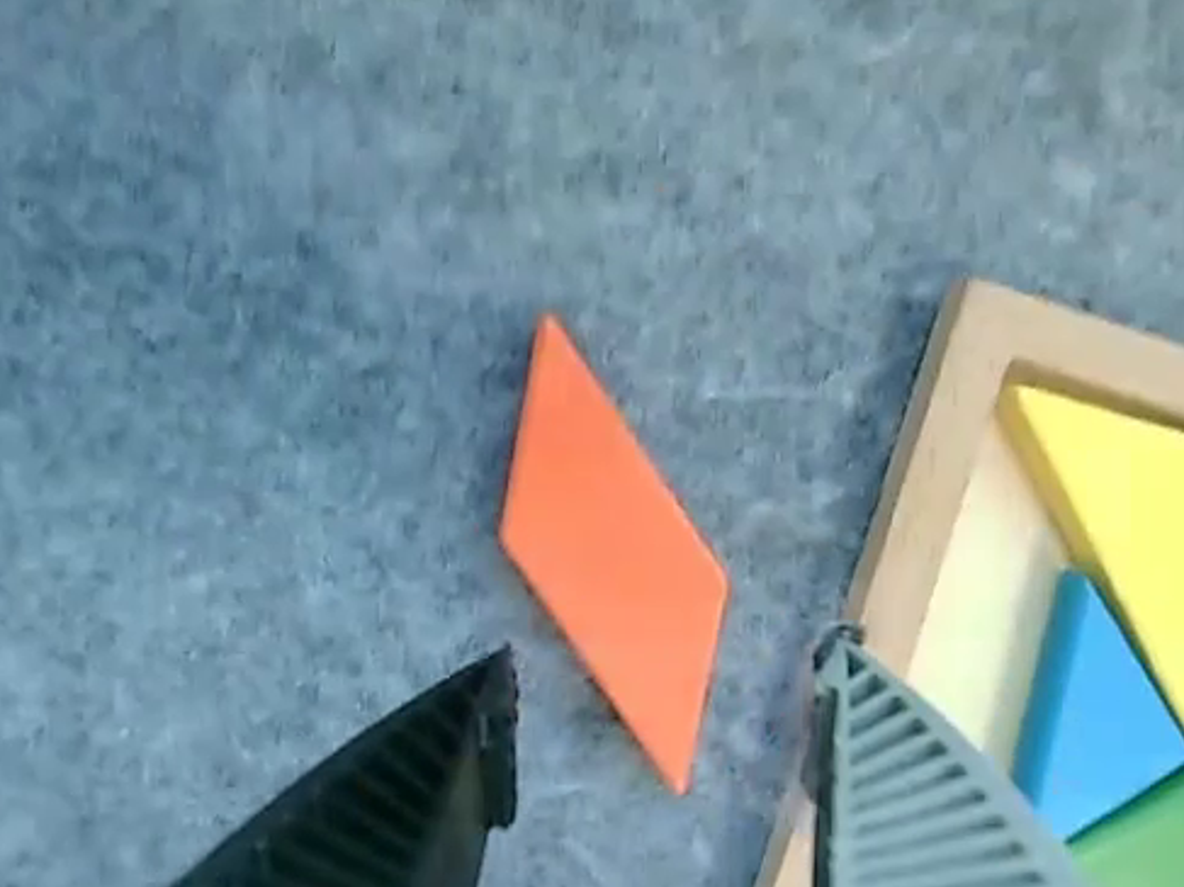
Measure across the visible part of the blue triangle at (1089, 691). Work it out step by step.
Actual size: about 2.0 cm
Edge pixels: (1022, 732), (1139, 662)
Apparent size = sqrt((1139 - 1022)^2 + (732 - 662)^2) = 136 px
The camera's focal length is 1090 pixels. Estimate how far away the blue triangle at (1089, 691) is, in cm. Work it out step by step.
Distance from the camera = focal length * actual size / apparent size = 1090 * 2.0 / 136 = 16.0 cm
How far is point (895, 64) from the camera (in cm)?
16.9
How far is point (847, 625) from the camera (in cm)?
17.0
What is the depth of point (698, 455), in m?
0.171
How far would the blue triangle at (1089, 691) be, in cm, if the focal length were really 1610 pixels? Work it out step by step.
Distance from the camera = focal length * actual size / apparent size = 1610 * 2.0 / 136 = 23.7 cm
